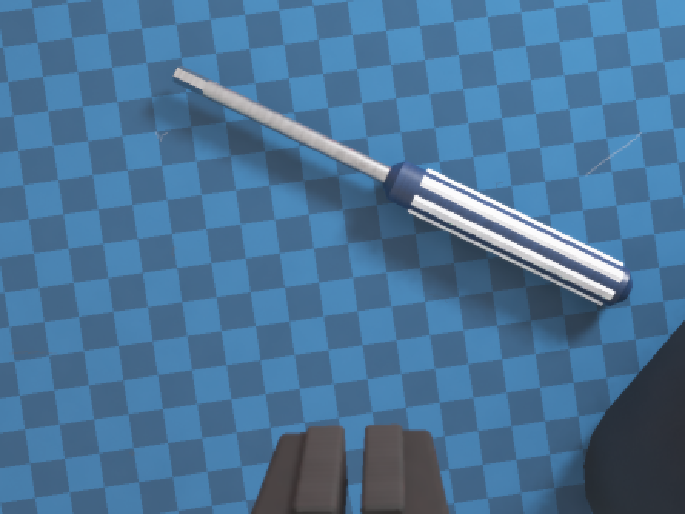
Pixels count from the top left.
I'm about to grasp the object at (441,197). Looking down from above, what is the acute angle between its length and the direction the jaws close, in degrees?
27 deg.
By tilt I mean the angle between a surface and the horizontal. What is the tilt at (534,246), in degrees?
8 deg.
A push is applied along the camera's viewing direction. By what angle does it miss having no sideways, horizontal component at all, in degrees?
4 deg.
